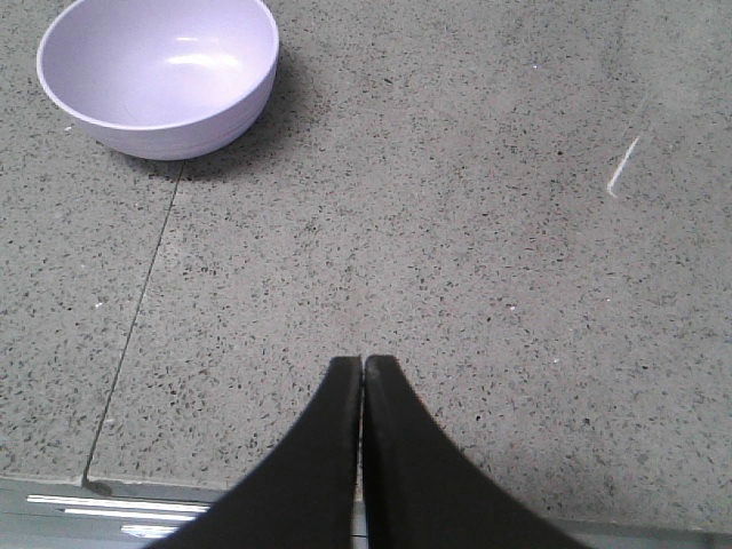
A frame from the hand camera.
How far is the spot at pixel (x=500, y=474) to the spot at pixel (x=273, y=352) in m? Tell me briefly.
The distance separating the spot at pixel (x=500, y=474) and the spot at pixel (x=273, y=352) is roughly 0.125m.
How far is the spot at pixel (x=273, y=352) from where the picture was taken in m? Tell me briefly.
Looking through the camera, the spot at pixel (x=273, y=352) is about 0.294m away.
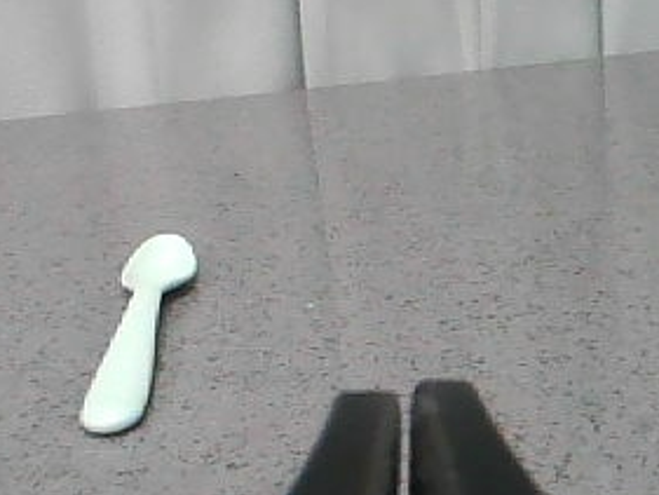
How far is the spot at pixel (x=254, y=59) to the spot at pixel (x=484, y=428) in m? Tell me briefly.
The distance separating the spot at pixel (x=254, y=59) and the spot at pixel (x=484, y=428) is roughly 0.767m.
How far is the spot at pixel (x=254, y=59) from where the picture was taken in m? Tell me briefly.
Looking through the camera, the spot at pixel (x=254, y=59) is about 0.854m away.
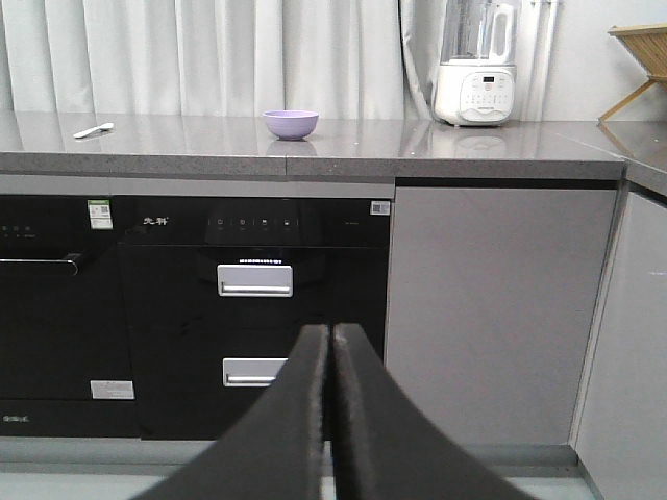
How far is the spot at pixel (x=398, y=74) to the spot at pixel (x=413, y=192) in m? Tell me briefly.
The distance separating the spot at pixel (x=398, y=74) and the spot at pixel (x=413, y=192) is roughly 0.660m.
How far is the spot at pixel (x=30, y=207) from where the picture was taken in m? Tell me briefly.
Looking through the camera, the spot at pixel (x=30, y=207) is about 1.081m away.
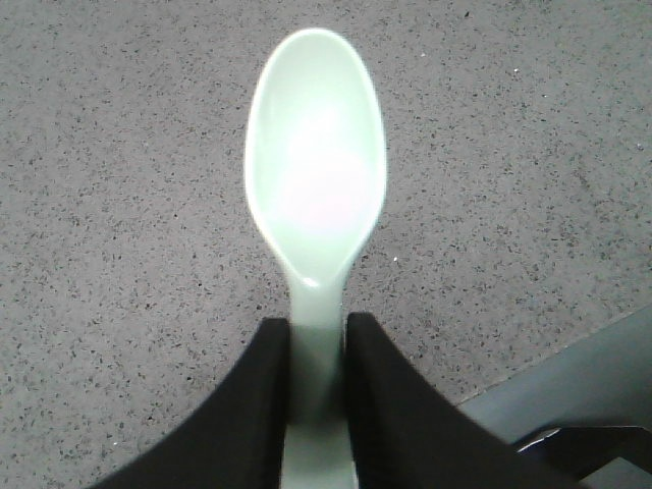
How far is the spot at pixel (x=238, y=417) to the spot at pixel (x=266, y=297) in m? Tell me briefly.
The distance separating the spot at pixel (x=238, y=417) and the spot at pixel (x=266, y=297) is roughly 0.236m.
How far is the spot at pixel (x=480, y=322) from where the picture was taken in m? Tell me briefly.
Looking through the camera, the spot at pixel (x=480, y=322) is about 0.299m away.
